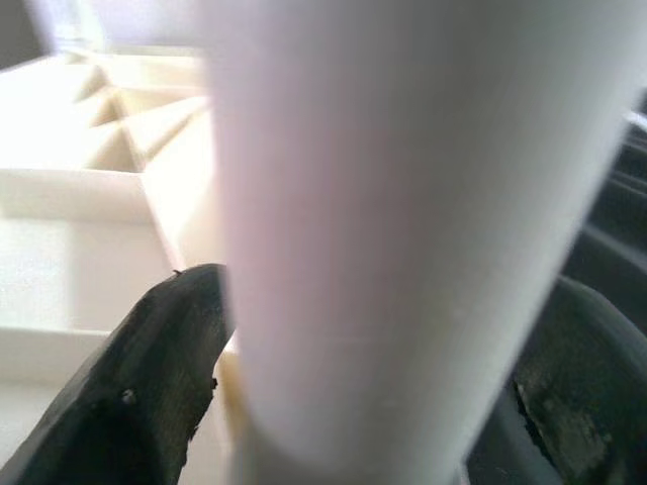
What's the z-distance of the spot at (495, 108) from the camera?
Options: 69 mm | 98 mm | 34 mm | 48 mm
48 mm
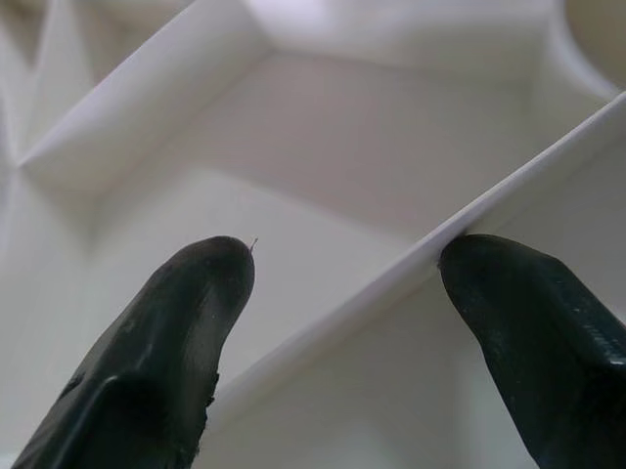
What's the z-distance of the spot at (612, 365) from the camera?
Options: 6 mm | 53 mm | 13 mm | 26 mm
53 mm
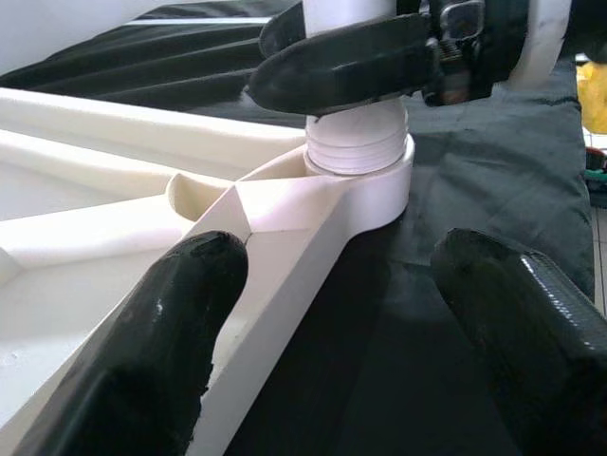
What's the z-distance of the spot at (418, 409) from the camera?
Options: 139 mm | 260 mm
139 mm
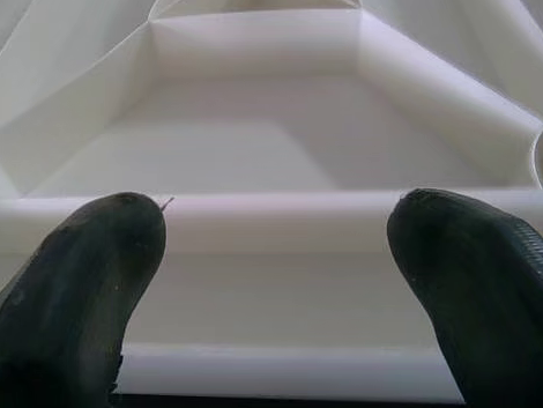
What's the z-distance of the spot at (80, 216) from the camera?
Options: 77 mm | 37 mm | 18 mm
77 mm
